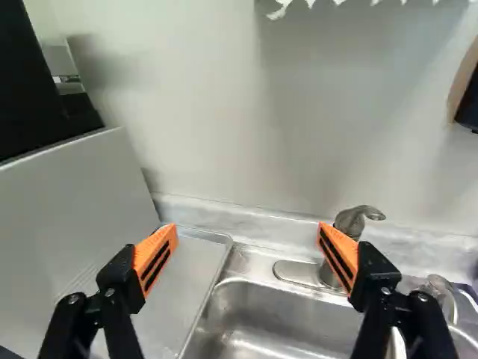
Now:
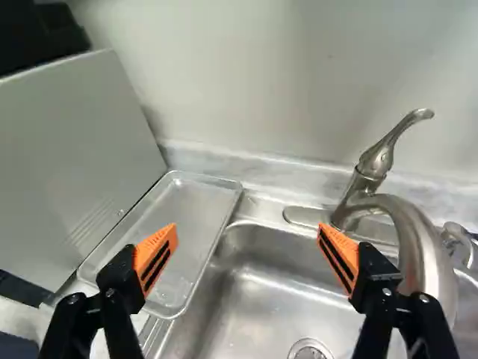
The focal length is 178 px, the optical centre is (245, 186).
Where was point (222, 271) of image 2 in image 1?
[210, 337]
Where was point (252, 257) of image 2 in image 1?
[244, 318]
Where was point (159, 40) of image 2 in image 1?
[162, 119]
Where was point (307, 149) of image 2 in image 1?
[291, 205]
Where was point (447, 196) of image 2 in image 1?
[426, 248]
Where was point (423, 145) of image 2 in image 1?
[394, 202]
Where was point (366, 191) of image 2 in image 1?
hidden
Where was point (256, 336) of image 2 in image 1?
out of view
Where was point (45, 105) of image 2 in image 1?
[57, 177]
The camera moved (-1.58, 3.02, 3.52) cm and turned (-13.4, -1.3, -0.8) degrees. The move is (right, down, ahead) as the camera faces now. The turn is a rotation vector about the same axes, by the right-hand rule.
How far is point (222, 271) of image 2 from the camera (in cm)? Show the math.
In image 1: (210, 337)
Lens distortion: small
Corrected for the turn = (210, 337) rotated by (13.4, 1.3, 0.8) degrees = (217, 276)
Disparity in x = 217 - 222 = -5 px, too small to triangulate
Depth by eye: about 45.8 cm
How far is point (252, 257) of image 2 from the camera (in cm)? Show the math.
In image 1: (244, 318)
Lens distortion: small
Corrected for the turn = (244, 318) rotated by (13.4, 1.3, 0.8) degrees = (247, 262)
Disparity in x = 247 - 252 = -5 px, too small to triangulate
Depth by eye: about 49.6 cm
